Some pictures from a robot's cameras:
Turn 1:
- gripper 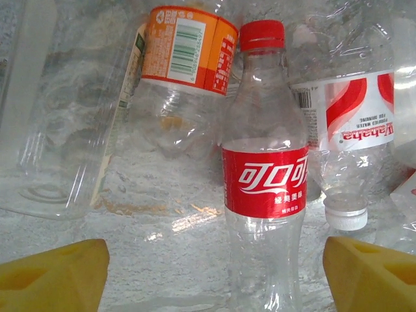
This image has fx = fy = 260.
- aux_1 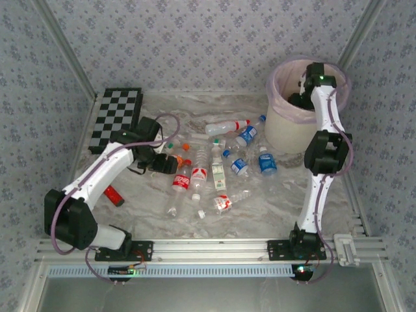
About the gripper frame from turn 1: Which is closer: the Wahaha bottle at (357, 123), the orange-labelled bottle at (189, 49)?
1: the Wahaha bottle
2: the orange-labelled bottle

2: the orange-labelled bottle

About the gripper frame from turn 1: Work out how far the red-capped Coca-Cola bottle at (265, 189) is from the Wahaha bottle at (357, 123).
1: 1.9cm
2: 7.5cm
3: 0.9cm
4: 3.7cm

2: 7.5cm

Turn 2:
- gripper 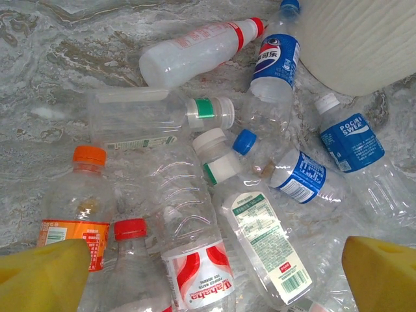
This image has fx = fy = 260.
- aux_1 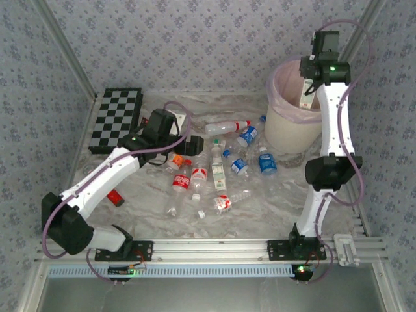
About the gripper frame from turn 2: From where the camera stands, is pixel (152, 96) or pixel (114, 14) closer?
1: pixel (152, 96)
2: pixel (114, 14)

1: pixel (152, 96)

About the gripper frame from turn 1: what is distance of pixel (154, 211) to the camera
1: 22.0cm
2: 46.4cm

1: 22.0cm

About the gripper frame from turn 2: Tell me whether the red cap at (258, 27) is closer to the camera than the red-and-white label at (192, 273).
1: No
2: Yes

1: No

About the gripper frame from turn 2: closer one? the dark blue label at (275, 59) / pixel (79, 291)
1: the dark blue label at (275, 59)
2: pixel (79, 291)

2: pixel (79, 291)

